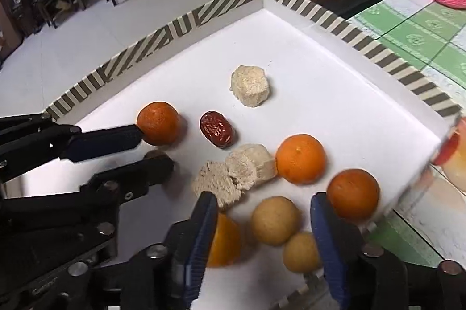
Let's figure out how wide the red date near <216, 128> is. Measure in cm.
1.8 cm.
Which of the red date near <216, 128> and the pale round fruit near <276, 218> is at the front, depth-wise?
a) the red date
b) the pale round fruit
b)
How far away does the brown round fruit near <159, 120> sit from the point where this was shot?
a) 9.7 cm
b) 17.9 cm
b)
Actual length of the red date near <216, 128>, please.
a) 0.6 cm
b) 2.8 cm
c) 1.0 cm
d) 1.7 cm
b)
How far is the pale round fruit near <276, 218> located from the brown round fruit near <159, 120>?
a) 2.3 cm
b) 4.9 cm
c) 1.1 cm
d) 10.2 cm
d)
